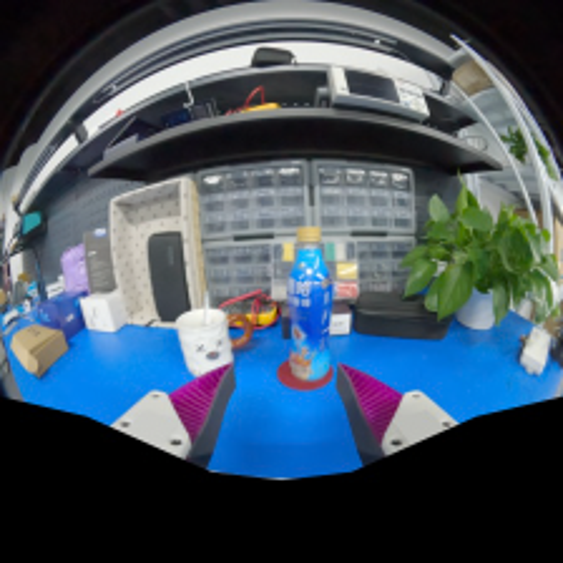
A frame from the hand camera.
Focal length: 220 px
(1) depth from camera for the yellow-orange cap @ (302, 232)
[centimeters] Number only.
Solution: 26.6
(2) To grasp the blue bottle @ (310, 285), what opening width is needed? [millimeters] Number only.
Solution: 52
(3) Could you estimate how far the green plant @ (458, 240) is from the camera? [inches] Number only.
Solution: 12.5
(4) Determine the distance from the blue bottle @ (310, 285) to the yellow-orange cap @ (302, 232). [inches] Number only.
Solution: 2.6
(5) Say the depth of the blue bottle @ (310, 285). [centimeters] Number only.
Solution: 26.5
